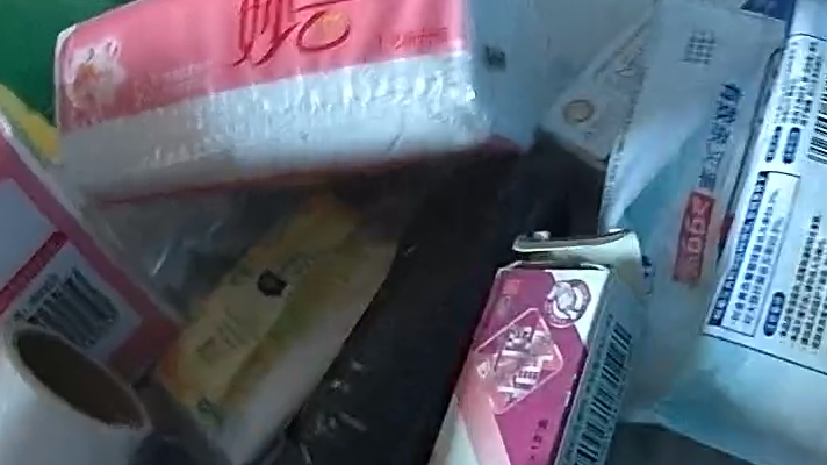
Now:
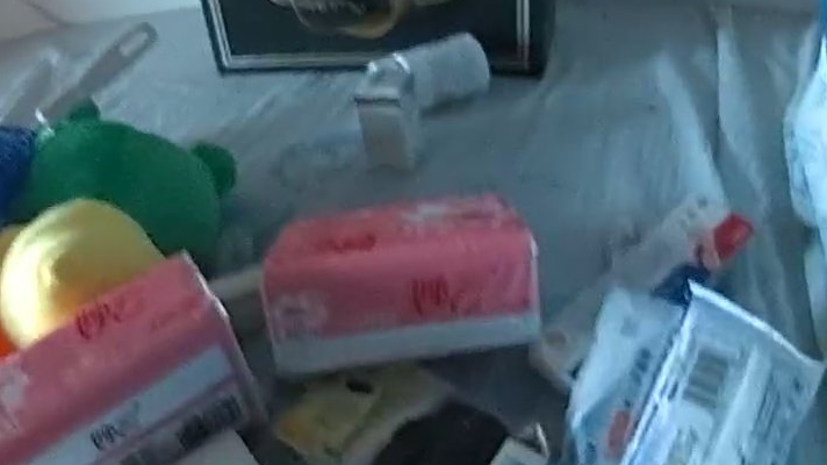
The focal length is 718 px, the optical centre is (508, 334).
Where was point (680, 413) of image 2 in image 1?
[810, 187]
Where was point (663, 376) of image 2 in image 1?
[770, 123]
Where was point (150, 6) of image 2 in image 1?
out of view
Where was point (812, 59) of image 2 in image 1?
out of view
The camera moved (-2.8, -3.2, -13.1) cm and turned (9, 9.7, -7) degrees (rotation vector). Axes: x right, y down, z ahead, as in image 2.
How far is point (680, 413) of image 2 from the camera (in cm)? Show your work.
In image 1: (810, 187)
Lens distortion: too large to triangulate
Depth by eye ≈ 27.1 cm
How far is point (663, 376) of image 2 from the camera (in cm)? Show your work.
In image 1: (770, 123)
Lens distortion: too large to triangulate
Depth by eye ≈ 28.2 cm
